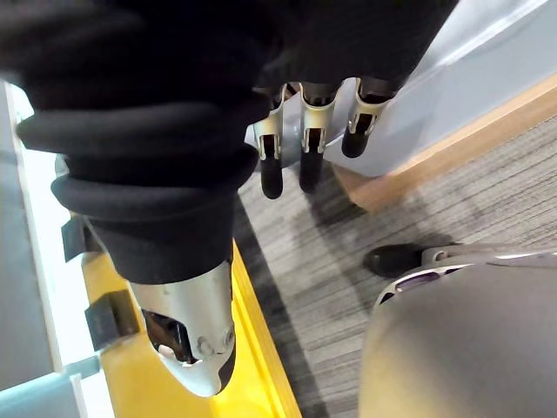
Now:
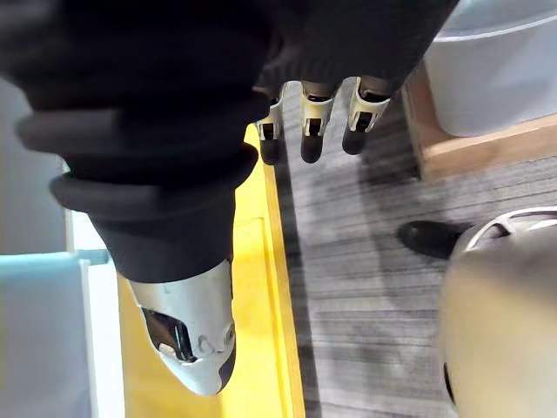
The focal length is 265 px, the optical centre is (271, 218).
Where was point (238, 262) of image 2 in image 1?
hidden
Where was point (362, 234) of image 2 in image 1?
[334, 273]
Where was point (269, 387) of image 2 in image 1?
out of view
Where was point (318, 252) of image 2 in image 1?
[301, 301]
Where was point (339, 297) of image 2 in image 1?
[333, 341]
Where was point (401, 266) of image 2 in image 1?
[378, 294]
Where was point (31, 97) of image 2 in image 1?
on the gripper
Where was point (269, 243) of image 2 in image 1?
[244, 312]
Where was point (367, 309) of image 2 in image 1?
[362, 346]
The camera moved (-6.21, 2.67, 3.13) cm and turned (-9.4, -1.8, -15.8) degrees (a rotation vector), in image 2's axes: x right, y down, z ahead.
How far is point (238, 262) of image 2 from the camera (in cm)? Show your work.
Match in image 1: hidden, so can't triangulate
Depth by eye ≈ 45.5 cm
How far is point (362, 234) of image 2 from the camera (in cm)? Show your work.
Match in image 1: (334, 273)
Lens distortion: small
With the camera's turn undone = (334, 273) rotated by (9.4, 1.8, 15.8) degrees = (330, 245)
Parallax in x = 330 - 362 = -32 px
Pixels from centre = 330 - 271 = 59 px
Depth = (focal length · move right - pixels from centre · move ahead) / parallax = (265 · (-6.21) - 59 · 3.13) / (-32) = (-1645.65 - 184.67) / (-32) = -1830.32 / (-32) = 57.2 cm
